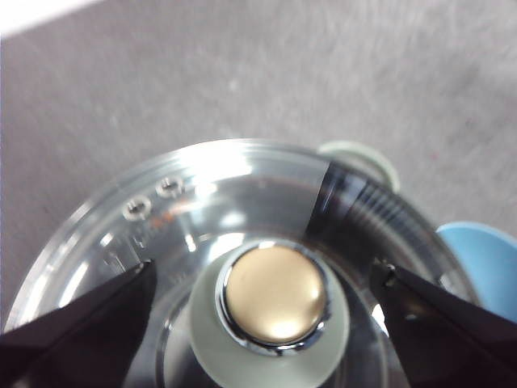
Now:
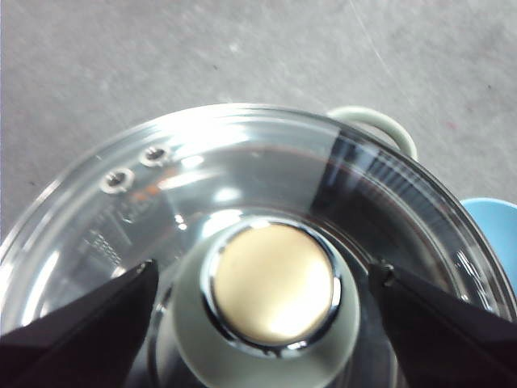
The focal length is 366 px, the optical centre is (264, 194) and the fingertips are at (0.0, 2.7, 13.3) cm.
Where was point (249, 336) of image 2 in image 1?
[255, 337]
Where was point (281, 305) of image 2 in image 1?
[282, 312]
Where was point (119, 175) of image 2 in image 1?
[139, 204]
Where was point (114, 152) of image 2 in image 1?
[132, 183]
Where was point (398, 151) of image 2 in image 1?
[383, 183]
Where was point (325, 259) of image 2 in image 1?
[319, 274]
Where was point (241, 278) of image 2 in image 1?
[248, 289]
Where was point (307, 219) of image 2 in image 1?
[302, 242]
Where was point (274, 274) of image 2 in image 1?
[276, 286]
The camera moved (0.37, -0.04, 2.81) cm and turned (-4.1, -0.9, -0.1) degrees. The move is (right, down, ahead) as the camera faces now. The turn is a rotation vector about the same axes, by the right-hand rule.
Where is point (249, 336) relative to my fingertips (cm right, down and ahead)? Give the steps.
Same point in image 1: (255, 337)
Lens distortion: small
Corrected for the turn = (255, 337) rotated by (4.1, 0.9, 0.1) degrees = (261, 308)
Disparity in y = 308 - 336 = -28 px
Pixels from centre = 308 - 194 = 114 px
Depth = (focal length · move down - pixels from centre · move ahead) / disparity = (366 · (-0.04) - 114 · 2.81) / (-28) = (-14.64 - 320.34) / (-28) = -334.98 / (-28) = 12.0 cm
Right of the camera = (x - centre x) · depth / focal length = (249 - 264) · 12.0 / 366 = -0.5 cm
Down from the camera = (y - centre y) · depth / focal length = (336 - 194) · 12.0 / 366 = 4.7 cm
From the fingertips = (right, down, depth) - fingertips = (-0.5, 4.7, 12.0) - (0.0, 2.7, 13.3) = (-0.5, 2.0, -1.3) cm
Would closing now pinch that exact spot? maybe
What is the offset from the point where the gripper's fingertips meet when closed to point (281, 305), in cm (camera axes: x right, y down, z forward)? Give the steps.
Same point in image 1: (282, 312)
Lens distortion: small, but there's too little parallax to triangulate reliably
Estimated depth ≈ 11.8 cm
Right of the camera = (x - centre x) · depth / focal length = (281 - 264) · 11.8 / 366 = 0.5 cm
Down from the camera = (y - centre y) · depth / focal length = (305 - 194) · 11.8 / 366 = 3.6 cm
From the fingertips = (right, down, depth) - fingertips = (0.5, 3.6, 11.8) - (0.0, 2.7, 13.3) = (0.5, 0.9, -1.5) cm
Would closing now pinch that exact spot? yes
